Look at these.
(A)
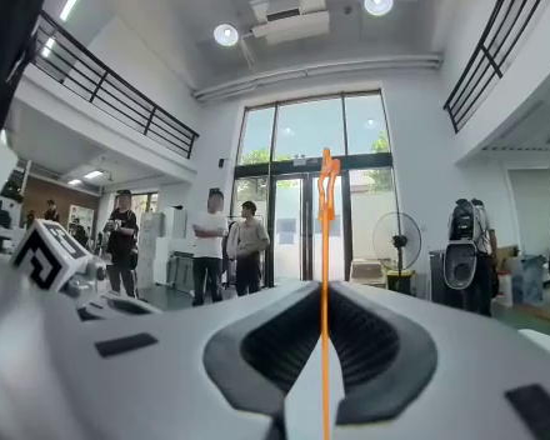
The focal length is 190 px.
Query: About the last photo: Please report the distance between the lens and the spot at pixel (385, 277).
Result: 8.8 feet
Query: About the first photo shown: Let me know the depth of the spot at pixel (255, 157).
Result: 14.9 feet
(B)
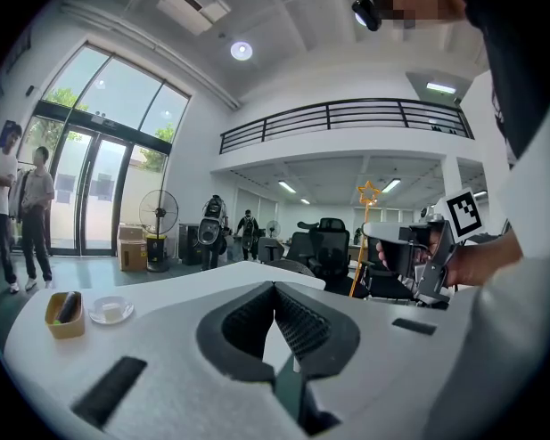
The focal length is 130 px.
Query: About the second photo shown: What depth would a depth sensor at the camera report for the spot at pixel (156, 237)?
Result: 7.3 feet
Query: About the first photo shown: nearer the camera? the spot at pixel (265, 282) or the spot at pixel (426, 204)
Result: the spot at pixel (426, 204)
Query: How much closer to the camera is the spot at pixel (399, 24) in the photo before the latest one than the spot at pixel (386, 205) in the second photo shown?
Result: 9.2 feet
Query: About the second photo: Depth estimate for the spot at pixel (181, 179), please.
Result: 9.7 feet
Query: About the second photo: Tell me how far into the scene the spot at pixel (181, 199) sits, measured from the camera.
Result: 9.9 feet
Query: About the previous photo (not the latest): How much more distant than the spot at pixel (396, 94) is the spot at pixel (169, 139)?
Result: 4.2 feet
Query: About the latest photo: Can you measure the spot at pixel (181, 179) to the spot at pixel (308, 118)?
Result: 11.5 feet
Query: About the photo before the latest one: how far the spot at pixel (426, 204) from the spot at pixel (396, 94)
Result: 8.5 feet
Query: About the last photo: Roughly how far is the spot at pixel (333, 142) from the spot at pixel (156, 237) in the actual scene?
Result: 13.2 feet
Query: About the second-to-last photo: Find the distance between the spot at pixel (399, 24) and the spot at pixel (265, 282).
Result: 22.2 feet
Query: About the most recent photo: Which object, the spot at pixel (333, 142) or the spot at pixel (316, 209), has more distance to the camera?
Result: the spot at pixel (316, 209)
